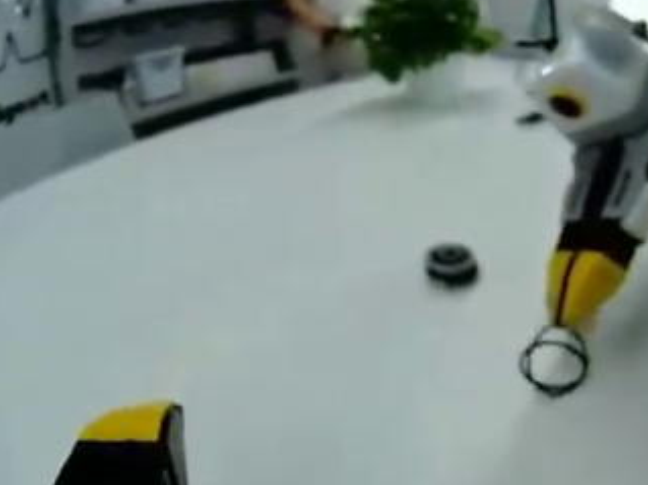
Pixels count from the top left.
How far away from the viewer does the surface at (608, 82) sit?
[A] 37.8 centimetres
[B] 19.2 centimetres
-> B
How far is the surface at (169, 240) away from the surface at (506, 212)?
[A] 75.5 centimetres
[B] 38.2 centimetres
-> B
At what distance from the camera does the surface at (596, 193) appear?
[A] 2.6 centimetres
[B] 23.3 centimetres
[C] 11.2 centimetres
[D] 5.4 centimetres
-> B
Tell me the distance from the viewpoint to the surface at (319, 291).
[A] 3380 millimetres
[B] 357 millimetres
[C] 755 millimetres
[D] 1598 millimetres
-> B
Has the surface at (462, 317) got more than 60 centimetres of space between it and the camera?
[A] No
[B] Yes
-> A
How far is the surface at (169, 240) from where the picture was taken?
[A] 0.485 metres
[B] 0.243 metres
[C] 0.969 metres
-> A
